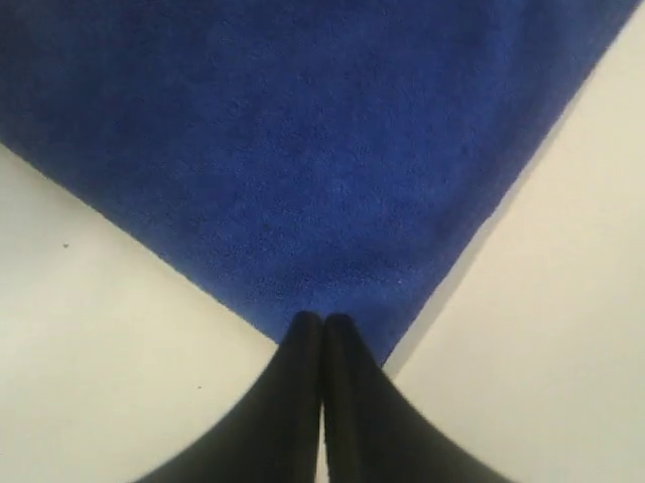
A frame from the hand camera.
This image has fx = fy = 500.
The distance between the lens and point (485, 170) is 18.4 cm.
Going straight from point (117, 205) to point (164, 352) covers 6.1 cm.
Point (135, 34) lies at roughly 20.0 cm from the camera.
In camera coordinates, point (164, 352) has a depth of 19.7 cm.
In camera coordinates, point (633, 419) has a depth of 18.0 cm.
The camera is separated from point (117, 205) by 19.7 cm.
